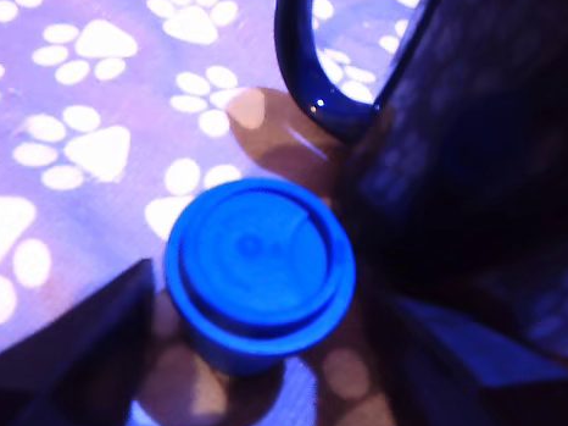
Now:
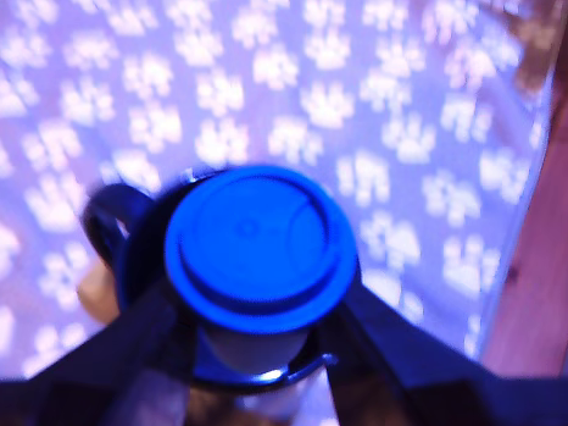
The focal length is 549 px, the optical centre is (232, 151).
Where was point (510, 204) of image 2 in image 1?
out of view
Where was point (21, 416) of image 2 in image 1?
on the gripper
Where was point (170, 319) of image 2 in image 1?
on the gripper
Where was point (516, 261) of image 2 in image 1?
out of view
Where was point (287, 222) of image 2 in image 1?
moved
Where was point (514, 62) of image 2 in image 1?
out of view
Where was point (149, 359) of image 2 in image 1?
on the gripper
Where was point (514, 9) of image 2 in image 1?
out of view
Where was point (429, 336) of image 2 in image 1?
on the gripper
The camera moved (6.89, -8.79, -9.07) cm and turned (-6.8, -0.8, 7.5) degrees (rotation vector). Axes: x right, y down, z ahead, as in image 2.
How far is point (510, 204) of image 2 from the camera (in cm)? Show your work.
Match in image 1: out of view, so can't triangulate
Depth ~ 29.1 cm
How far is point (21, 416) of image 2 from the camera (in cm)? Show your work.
Match in image 1: it moves with the camera, so can't triangulate
Depth ~ 5.6 cm
